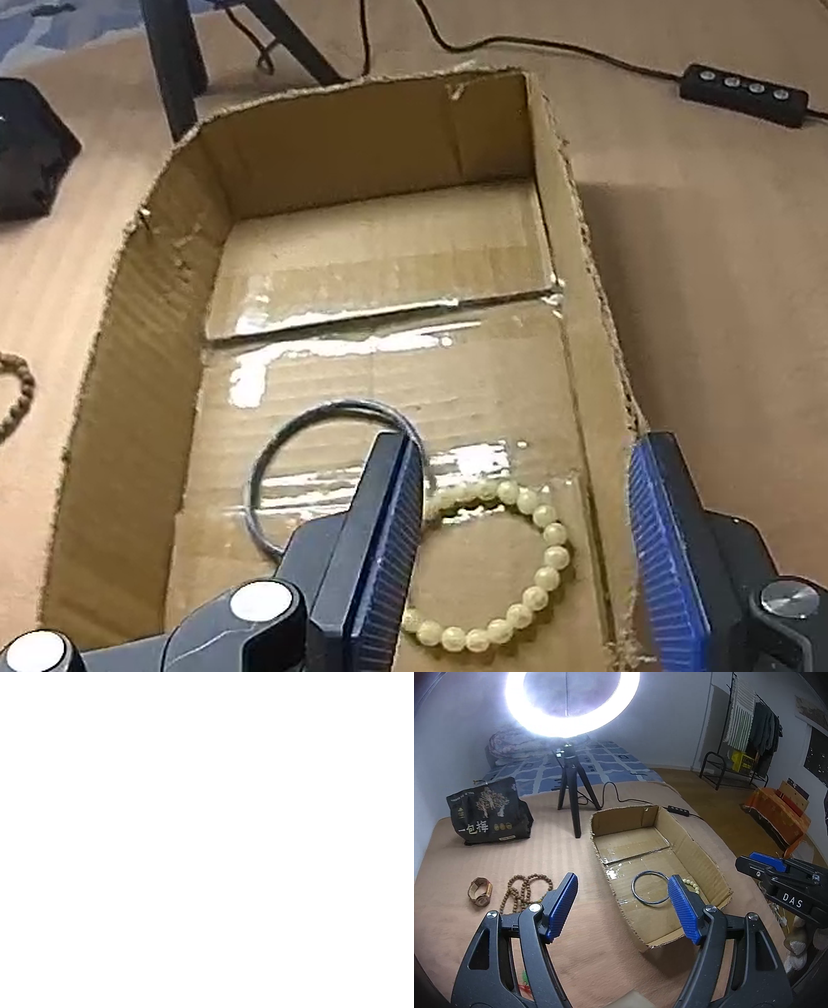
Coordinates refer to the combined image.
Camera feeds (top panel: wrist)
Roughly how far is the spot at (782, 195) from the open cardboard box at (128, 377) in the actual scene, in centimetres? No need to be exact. 29 cm
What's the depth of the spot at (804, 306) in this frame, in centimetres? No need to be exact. 28 cm
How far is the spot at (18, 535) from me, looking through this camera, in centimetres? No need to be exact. 30 cm
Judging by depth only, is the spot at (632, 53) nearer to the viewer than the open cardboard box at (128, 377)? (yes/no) no
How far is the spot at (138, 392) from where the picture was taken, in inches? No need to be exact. 11 in
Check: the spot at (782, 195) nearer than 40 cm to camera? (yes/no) yes
